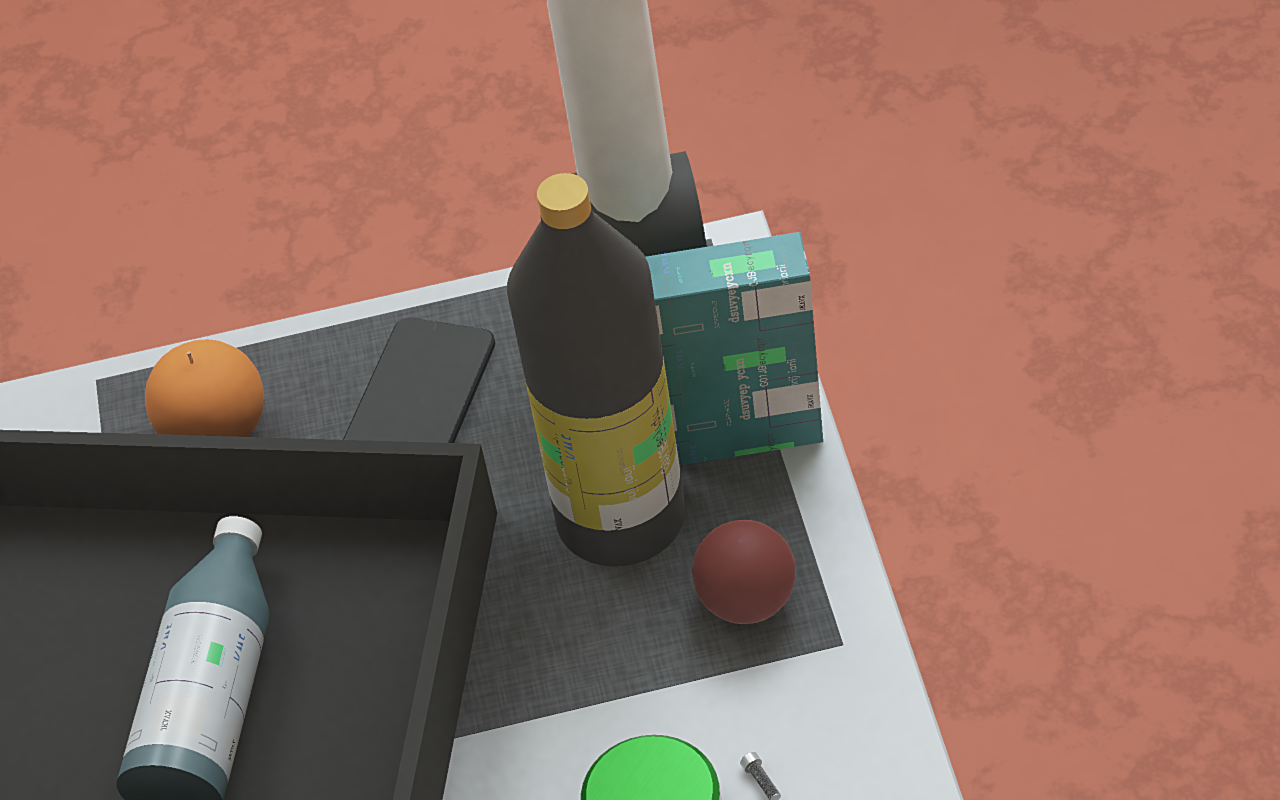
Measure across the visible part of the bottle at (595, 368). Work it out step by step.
Real span ≈ 8.6 cm
Endpoints: (526, 383), (662, 355)
Span in pixels = √((662 - 526)² + (383 - 355)²) = 139 px
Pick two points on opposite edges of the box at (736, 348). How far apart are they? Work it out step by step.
Real span ≈ 9.9 cm
Endpoints: (664, 360), (814, 336)
Span in pixels = √((814 - 664)² + (360 - 336)²) = 152 px
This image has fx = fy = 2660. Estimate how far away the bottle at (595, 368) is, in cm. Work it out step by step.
Depth = focal length × real span / span in pixels = 2660 × 8.6 / 139 = 164.6 cm
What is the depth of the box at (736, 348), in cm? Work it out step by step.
Depth = focal length × real span / span in pixels = 2660 × 9.9 / 152 = 173.2 cm
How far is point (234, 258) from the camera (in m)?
2.971
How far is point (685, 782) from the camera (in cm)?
161.2
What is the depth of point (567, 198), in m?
1.550
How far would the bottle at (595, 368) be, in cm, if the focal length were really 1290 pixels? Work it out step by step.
Depth = focal length × real span / span in pixels = 1290 × 8.6 / 139 = 79.8 cm
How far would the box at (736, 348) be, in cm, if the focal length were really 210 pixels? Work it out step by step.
Depth = focal length × real span / span in pixels = 210 × 9.9 / 152 = 13.7 cm
